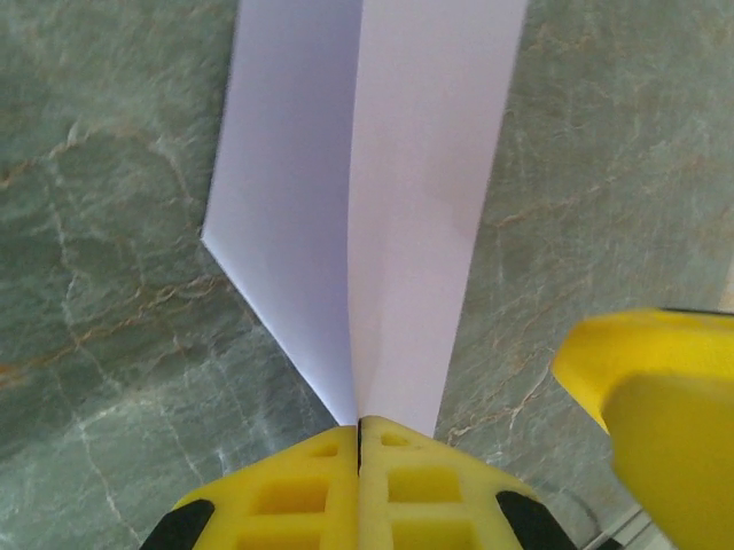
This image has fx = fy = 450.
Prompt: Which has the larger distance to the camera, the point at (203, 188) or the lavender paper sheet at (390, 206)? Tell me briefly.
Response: Farther: the lavender paper sheet at (390, 206)

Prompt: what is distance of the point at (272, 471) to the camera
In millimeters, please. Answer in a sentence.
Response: I'd say 71 mm.

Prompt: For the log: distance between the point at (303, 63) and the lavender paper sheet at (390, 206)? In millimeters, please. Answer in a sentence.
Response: I'd say 49 mm.

